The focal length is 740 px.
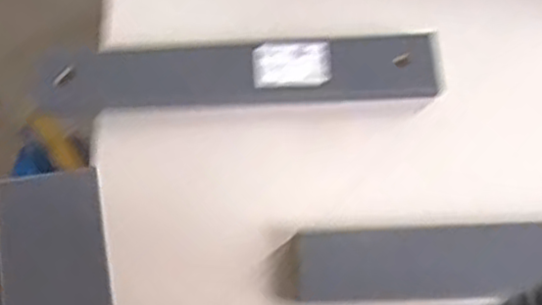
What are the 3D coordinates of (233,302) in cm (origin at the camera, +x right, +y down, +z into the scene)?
(-3.2, 12.7, 62.4)

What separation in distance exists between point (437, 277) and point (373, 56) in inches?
8.14

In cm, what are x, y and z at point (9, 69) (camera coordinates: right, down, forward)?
(-71.9, -22.9, 199.4)

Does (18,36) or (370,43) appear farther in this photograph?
(18,36)

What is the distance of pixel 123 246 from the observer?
649 mm

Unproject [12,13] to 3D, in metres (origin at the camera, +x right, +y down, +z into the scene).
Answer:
(-0.711, -0.382, 1.994)

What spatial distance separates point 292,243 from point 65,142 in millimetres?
482

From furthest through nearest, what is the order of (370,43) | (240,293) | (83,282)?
1. (370,43)
2. (240,293)
3. (83,282)

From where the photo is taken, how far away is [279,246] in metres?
0.62

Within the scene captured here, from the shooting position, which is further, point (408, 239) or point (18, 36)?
point (18, 36)

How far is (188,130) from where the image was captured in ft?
2.20

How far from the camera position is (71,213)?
42.0 cm

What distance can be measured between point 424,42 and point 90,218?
15.36 inches

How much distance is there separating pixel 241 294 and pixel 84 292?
9.32 inches

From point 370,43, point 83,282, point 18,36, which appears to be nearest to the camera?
point 83,282

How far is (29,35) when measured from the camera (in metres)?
2.01

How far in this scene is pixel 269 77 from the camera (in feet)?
2.19

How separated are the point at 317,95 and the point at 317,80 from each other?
15 mm

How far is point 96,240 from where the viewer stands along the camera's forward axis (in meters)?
0.42

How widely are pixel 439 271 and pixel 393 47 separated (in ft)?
0.68

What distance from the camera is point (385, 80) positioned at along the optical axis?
68.7cm

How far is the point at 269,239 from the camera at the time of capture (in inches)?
24.90
